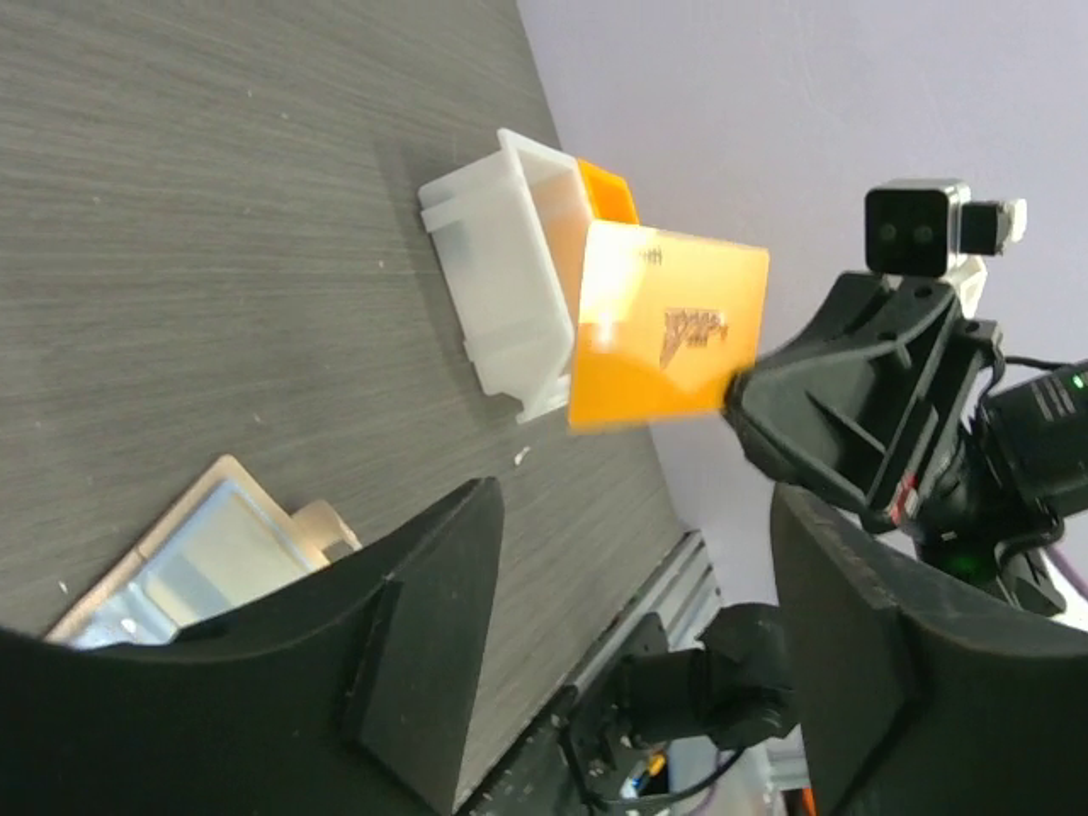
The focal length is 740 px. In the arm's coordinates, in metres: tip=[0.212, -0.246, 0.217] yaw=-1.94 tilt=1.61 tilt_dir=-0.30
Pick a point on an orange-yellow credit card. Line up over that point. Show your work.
Orange-yellow credit card: pixel (674, 288)
Going straight down, the gripper lands at: (1, 689)
Gap right in the image ≈ 0.015 m
Gap up in the image ≈ 0.087 m
Image right, in the arm's axes = (cos(yaw), sin(yaw)) = (cos(-1.94), sin(-1.94)) = (-0.361, -0.933)
Image up, in the arm's axes = (-sin(yaw), cos(yaw)) = (0.933, -0.361)
Move = gap right × image right + gap up × image up = 0.015 × (-0.361, -0.933) + 0.087 × (0.933, -0.361) = (0.076, -0.045) m
Goal = tip + move = (0.212, -0.246) + (0.076, -0.045) = (0.288, -0.291) m
Distance to move = √(0.076² + (-0.045)²) = 0.088 m
Lined up already (within 0.02 m)? 0.088 ≥ 0.02, so no
